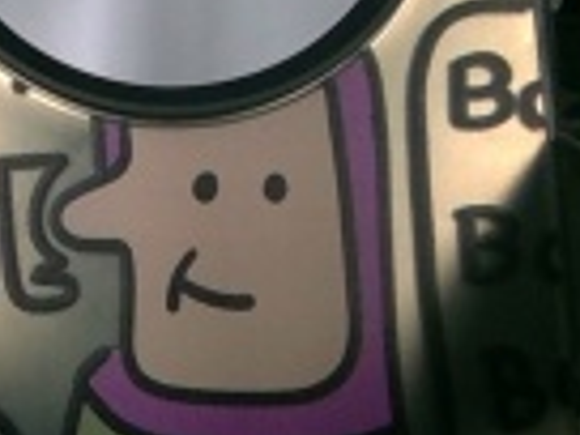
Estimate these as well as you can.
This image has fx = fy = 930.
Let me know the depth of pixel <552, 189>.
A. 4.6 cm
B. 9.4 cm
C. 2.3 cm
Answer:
B.
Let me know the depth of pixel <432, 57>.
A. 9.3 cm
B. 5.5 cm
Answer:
A.
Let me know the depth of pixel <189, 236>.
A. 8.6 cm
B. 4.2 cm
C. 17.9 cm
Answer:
A.
